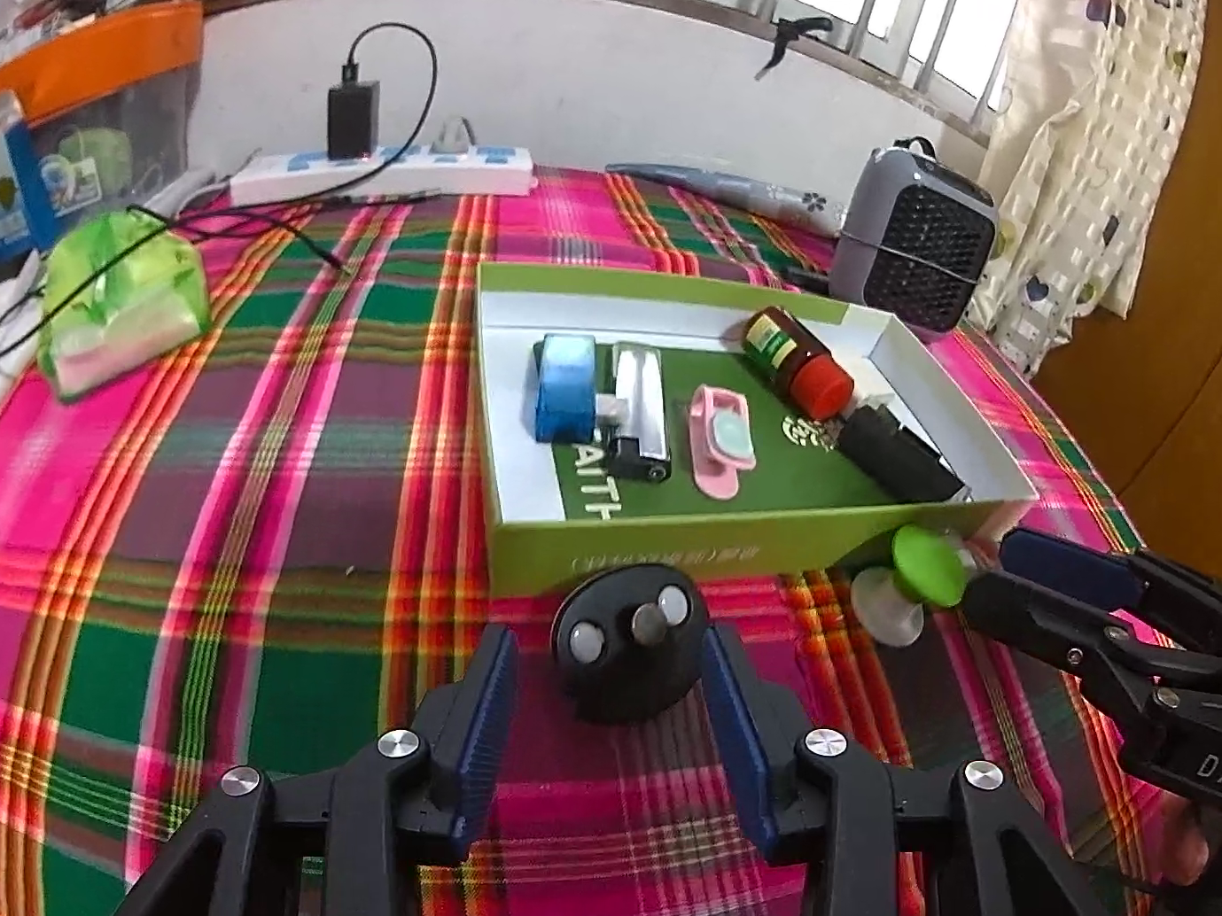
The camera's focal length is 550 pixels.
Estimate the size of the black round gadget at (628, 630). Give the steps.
True size ~ 4.1 cm
Opposite edges: (608, 570), (658, 715)
Size in the image = sqrt((658 - 608)**2 + (715 - 570)**2) = 153 px
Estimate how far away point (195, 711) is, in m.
0.11
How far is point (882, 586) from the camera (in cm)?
17.5
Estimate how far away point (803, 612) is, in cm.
17.4
